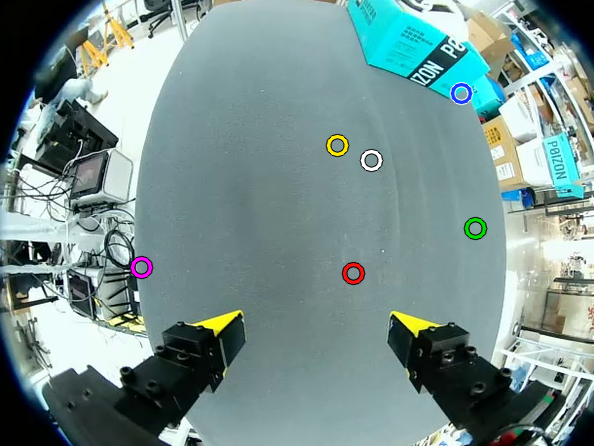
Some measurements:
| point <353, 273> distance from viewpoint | 230 millimetres. |
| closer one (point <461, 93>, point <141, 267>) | Point <141, 267>. |
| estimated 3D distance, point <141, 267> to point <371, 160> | 327 millimetres. |
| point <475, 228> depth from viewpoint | 273 millimetres. |
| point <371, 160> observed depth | 252 millimetres. |
